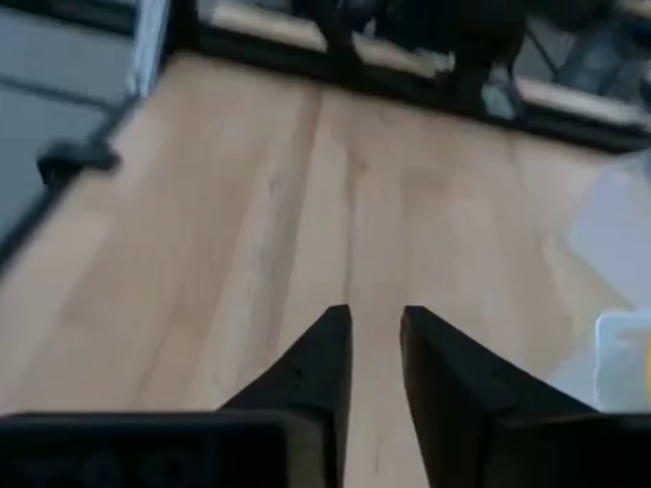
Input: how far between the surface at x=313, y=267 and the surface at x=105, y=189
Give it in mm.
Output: 185
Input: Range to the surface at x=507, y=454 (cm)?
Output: 5.3
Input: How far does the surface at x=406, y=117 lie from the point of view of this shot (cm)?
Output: 54.7
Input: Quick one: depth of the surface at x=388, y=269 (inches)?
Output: 14.2
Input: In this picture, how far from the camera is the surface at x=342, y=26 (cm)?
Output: 50.9
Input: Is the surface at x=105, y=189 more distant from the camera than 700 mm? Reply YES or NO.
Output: NO
